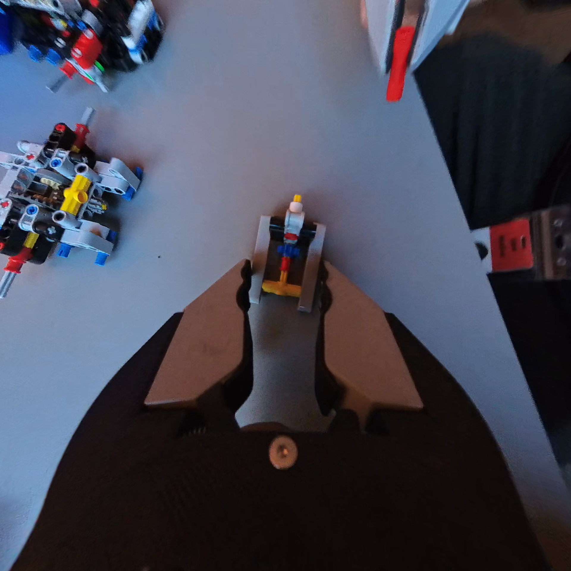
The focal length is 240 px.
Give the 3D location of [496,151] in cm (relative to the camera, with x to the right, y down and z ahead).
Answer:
(24.2, -15.4, 27.5)

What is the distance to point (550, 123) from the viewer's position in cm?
26.8

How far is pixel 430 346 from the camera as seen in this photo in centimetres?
14.8

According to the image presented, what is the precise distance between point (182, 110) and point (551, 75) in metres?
0.41

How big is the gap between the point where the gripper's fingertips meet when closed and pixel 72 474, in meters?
0.12

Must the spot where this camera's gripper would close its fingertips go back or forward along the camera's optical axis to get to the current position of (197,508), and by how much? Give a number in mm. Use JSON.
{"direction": "back", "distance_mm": 110}

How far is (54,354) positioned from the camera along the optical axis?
14.8 cm

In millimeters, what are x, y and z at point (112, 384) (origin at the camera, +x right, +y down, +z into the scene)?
(-48, 28, 67)

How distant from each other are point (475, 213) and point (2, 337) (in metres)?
0.44

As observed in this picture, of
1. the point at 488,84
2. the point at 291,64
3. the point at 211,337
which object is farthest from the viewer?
the point at 488,84

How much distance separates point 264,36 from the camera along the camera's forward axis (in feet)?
0.62

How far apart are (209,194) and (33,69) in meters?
0.17

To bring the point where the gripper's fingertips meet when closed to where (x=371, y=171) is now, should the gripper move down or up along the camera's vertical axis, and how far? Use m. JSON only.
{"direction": "up", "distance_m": 0.065}

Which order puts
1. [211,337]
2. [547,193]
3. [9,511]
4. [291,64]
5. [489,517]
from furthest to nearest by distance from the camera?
[547,193] > [291,64] > [9,511] > [211,337] > [489,517]

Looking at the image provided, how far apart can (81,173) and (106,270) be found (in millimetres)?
59

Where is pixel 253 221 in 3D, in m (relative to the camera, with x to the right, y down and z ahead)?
(-0.022, -0.044, 0.163)

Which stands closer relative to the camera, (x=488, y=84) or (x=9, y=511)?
(x=9, y=511)

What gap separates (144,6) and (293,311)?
23.8cm

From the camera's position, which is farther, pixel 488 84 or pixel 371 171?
pixel 488 84

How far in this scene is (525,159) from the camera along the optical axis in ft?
0.88

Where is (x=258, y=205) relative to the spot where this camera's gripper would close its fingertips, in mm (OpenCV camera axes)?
(-18, -40, 13)

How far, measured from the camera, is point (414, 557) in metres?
0.04

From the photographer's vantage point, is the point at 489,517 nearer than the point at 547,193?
Yes

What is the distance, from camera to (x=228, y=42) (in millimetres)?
187

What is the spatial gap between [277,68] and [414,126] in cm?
11.2

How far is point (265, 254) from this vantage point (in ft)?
0.48

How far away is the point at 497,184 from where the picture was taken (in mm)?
275
